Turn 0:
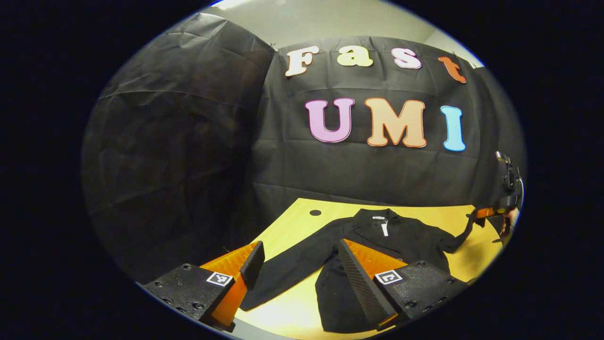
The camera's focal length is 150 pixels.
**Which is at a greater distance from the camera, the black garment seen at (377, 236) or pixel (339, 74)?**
Pixel (339, 74).

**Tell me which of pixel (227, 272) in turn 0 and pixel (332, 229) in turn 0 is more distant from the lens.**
Pixel (332, 229) in turn 0.

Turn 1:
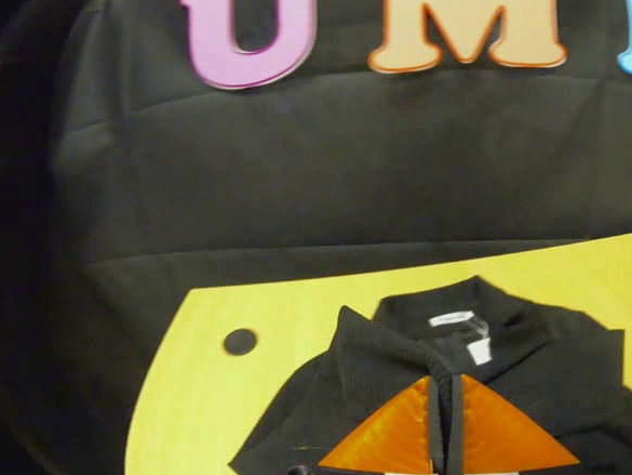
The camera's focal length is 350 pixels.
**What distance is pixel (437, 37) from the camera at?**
43.0 cm.

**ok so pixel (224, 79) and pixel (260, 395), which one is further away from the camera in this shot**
Pixel (224, 79).

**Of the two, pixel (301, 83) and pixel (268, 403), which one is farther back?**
Pixel (301, 83).

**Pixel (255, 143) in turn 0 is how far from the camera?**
94.7 cm.

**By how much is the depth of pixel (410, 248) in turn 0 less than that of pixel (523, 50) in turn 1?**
10.2 cm.

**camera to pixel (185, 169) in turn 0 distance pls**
44.8 cm.

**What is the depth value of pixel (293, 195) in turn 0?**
97.2 cm.

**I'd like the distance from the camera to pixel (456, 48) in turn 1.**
43.2 cm.

